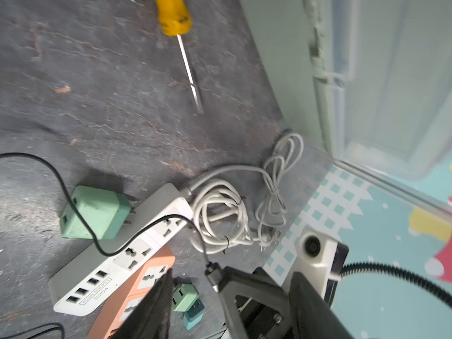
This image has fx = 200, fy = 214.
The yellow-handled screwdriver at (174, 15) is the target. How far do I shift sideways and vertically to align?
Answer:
Left: 4.3 cm, then up: 12.1 cm.
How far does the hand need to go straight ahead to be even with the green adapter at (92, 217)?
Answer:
Roughly 8.4 cm.
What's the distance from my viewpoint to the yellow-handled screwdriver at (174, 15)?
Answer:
Roughly 15.6 cm.
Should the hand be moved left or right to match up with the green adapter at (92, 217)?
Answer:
Left.
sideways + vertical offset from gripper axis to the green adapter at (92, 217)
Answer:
Left: 12.6 cm, then down: 2.7 cm.
